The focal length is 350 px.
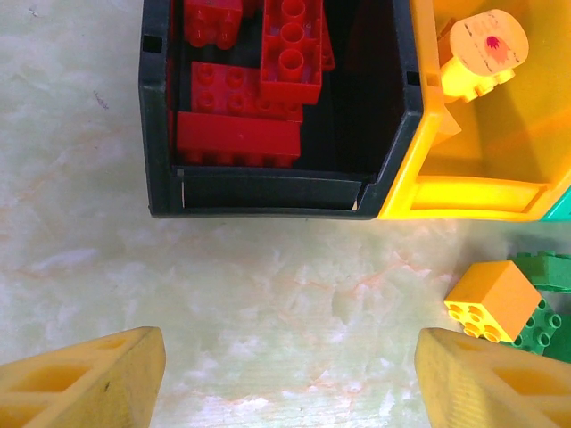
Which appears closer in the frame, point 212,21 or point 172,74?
point 172,74

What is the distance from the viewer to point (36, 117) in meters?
0.186

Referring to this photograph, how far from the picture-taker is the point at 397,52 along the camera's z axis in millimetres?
163

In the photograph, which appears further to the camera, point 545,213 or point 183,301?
point 545,213

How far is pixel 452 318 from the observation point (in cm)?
23.5

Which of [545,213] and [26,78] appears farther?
[545,213]

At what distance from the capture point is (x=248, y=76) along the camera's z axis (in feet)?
0.653

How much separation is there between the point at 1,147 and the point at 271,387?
192 millimetres

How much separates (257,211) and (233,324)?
0.067m

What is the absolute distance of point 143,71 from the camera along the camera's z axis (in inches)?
5.04

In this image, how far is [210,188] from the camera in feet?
0.542

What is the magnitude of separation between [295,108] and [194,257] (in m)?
0.102

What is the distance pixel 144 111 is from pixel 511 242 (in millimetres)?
264

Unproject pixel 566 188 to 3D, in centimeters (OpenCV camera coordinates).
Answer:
(17.3, -1.6, 21.3)

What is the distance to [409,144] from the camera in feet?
0.554

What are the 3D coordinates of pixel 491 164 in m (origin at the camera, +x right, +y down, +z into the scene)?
(0.151, -0.036, 0.256)

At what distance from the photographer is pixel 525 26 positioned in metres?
0.231
